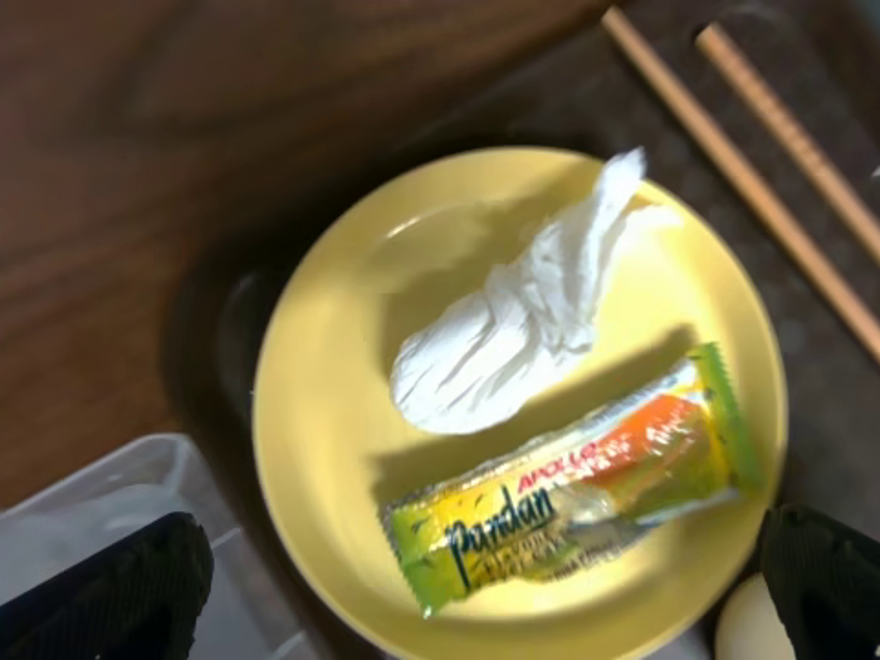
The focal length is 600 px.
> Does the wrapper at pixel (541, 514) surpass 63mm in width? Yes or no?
No
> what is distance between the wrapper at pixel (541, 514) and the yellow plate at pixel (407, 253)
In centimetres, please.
10.7cm
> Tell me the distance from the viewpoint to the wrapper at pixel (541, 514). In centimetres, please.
About 21.7cm.
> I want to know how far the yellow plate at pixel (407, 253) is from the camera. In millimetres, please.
The yellow plate at pixel (407, 253) sits about 219mm away.
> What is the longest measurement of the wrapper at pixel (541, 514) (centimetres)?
It's about 13.4cm long.
